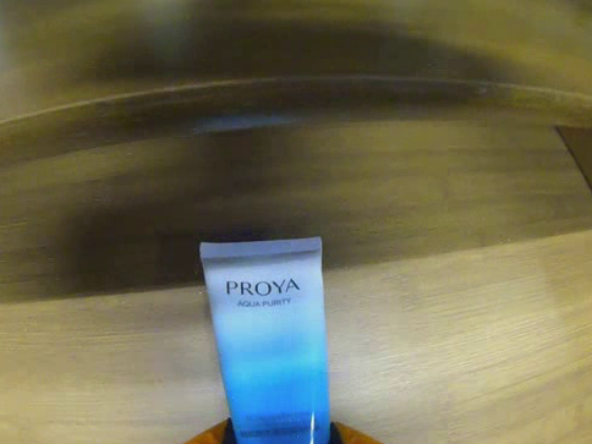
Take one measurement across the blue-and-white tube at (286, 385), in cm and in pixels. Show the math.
Actual size: about 3.3 cm
Edges: (225, 389), (327, 383)
Size in pixels = sqrt((327 - 225)^2 + (389 - 383)^2) = 102 px
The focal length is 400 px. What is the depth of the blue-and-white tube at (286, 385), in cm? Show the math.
Distance from the camera = focal length * actual size / size in pixels = 400 * 3.3 / 102 = 12.9 cm
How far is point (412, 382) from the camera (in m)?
0.163
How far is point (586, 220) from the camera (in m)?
0.201
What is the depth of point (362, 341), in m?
0.169
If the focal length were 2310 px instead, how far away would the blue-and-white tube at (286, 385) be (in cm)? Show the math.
Distance from the camera = focal length * actual size / size in pixels = 2310 * 3.3 / 102 = 74.7 cm
